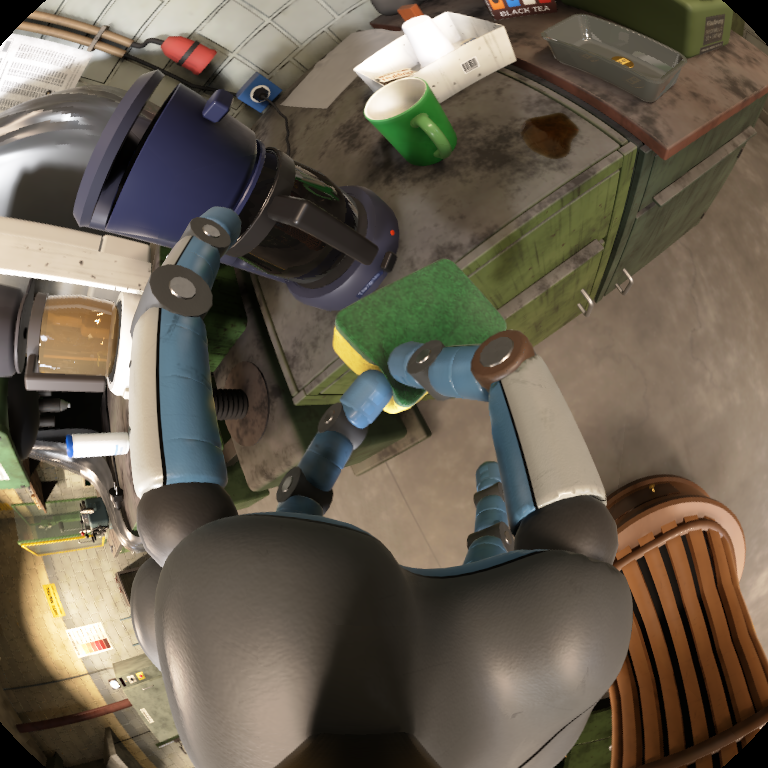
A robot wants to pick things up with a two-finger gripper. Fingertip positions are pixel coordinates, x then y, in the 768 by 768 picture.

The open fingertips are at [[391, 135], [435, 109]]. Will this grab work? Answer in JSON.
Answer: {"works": false, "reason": "too_narrow"}

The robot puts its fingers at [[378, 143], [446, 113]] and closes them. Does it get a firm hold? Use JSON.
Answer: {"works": true}

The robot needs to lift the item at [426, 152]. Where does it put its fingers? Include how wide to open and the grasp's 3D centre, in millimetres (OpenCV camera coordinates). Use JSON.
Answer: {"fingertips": [[374, 133], [445, 106]], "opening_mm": 90, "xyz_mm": [28, -297, 256]}

